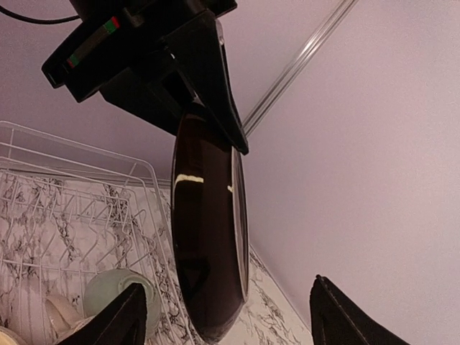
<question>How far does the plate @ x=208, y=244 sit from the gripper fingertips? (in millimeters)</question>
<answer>24 millimeters.</answer>
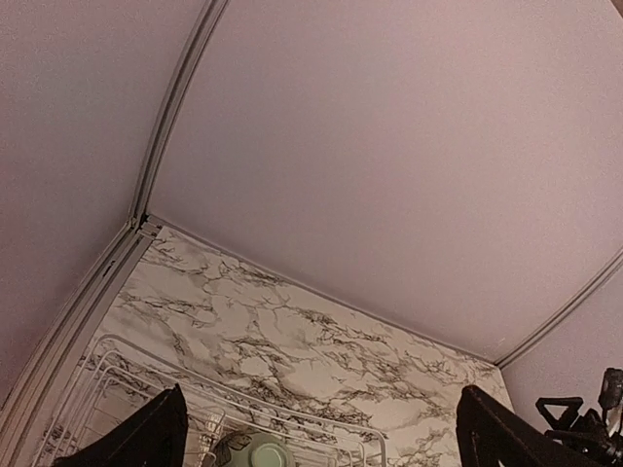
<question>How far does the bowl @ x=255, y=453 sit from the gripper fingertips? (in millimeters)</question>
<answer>326 millimeters.</answer>
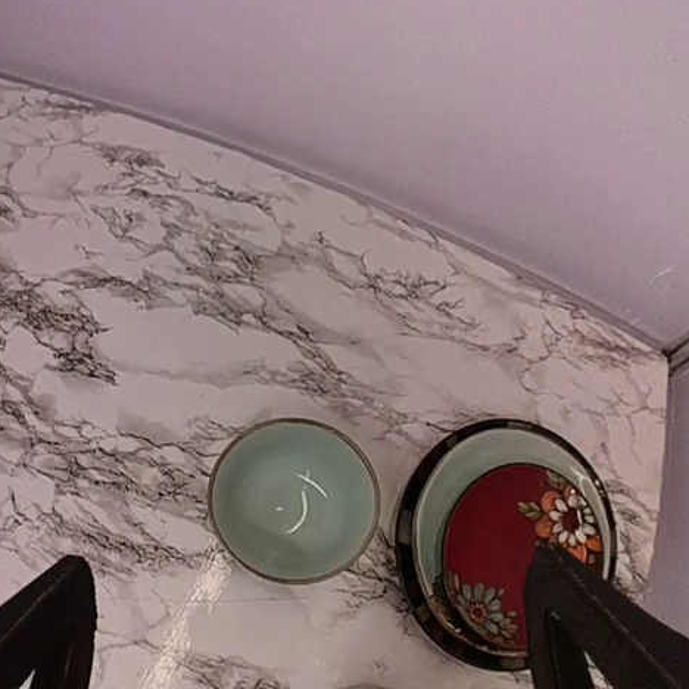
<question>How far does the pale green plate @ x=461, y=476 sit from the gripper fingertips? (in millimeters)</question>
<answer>335 millimeters.</answer>
